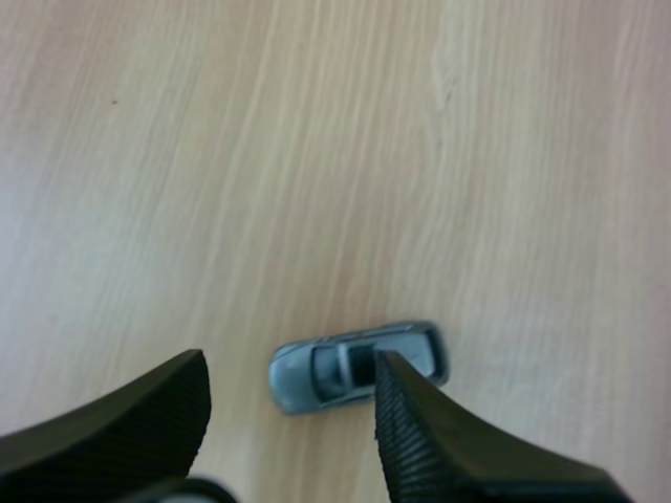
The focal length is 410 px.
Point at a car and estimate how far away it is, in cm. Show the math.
Location: (316, 374)
Endpoints: (269, 384), (445, 349)
Span in the image = √((445 − 269)² + (384 − 349)²) = 179 px
True span ≈ 7.0 cm
Depth = focal length × true span ÷ span in the image = 410 × 7.0 ÷ 179 = 16.0 cm
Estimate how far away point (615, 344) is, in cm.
16.4
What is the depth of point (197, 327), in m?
0.166
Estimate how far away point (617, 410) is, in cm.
16.0
